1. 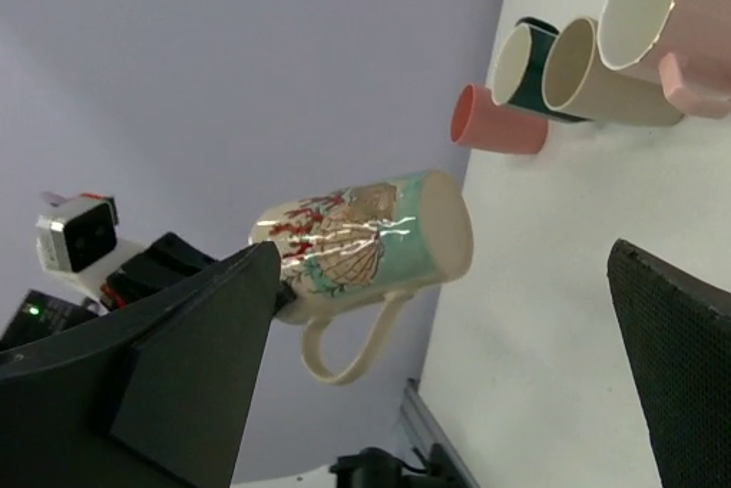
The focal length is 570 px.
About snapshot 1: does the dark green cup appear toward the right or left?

right

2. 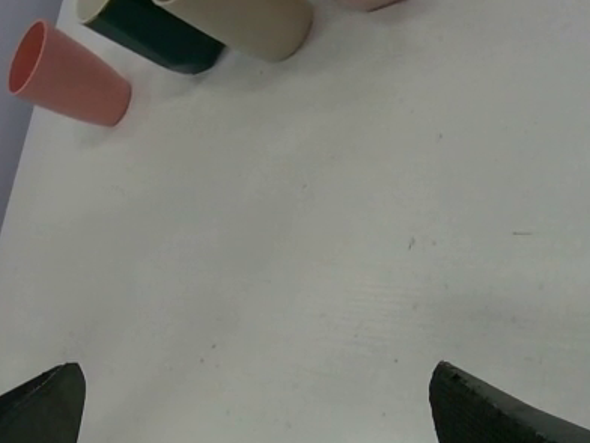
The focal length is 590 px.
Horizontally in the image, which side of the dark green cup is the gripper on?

right

